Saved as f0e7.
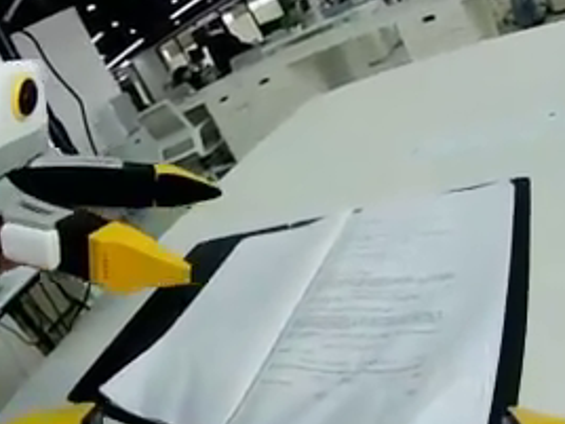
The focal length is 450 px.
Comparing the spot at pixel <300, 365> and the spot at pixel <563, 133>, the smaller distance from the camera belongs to the spot at pixel <300, 365>.
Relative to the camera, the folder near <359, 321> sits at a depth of 33.9 cm.
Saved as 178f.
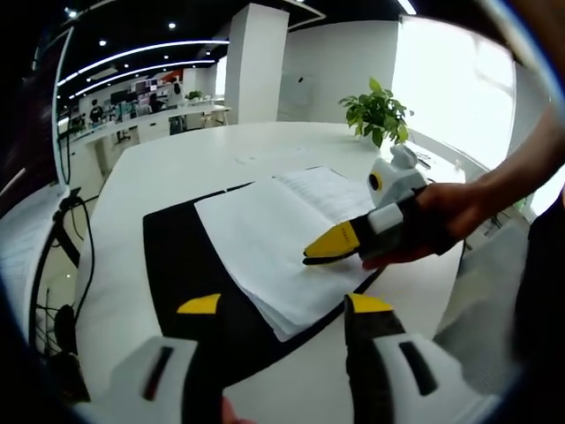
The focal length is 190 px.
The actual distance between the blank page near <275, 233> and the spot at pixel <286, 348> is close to 17.1 cm.
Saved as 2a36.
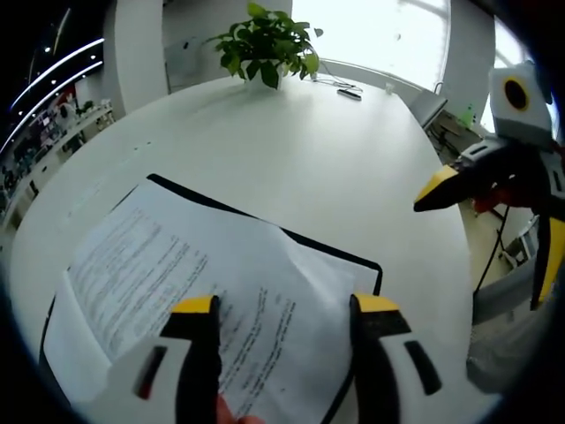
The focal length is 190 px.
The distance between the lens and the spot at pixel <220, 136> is 30.0 cm.
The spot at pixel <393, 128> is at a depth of 41.6 cm.
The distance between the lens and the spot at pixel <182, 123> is 35.6 cm.
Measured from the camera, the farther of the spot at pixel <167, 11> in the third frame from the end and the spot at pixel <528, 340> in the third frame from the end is the spot at pixel <167, 11> in the third frame from the end.
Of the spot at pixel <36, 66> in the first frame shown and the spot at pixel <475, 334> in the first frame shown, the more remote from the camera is the spot at pixel <475, 334> in the first frame shown.
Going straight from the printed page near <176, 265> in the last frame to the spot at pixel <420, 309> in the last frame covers 21.8 cm.
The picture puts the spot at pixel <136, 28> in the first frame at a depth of 517.8 cm.
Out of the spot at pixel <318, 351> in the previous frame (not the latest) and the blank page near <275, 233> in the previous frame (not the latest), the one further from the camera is the blank page near <275, 233> in the previous frame (not the latest).
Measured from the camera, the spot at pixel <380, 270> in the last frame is 14.7 cm away.
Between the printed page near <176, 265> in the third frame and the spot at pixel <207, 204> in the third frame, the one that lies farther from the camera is the spot at pixel <207, 204> in the third frame.
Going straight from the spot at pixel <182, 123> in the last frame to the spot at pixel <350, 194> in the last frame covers 39.8 cm.
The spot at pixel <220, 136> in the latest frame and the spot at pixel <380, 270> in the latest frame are 31.6 cm apart.
